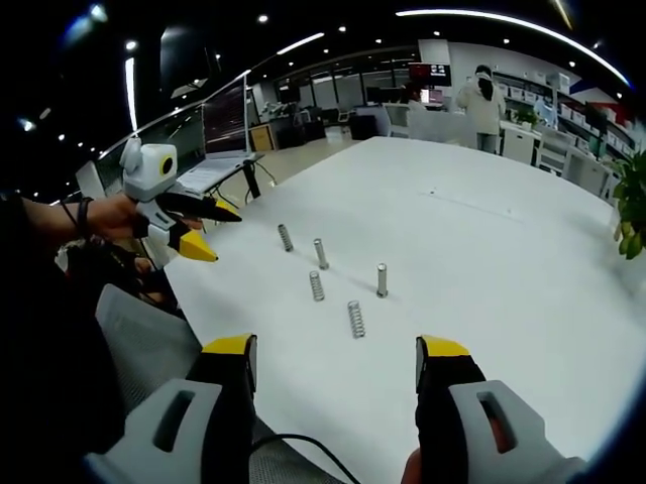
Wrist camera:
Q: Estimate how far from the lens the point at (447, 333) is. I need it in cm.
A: 23.0 cm
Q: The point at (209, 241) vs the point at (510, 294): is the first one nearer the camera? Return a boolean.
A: false
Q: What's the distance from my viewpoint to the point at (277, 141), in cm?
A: 456.1 cm
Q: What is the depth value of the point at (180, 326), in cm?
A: 29.7 cm
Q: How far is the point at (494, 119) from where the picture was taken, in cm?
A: 149.3 cm
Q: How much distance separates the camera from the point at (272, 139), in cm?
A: 450.5 cm
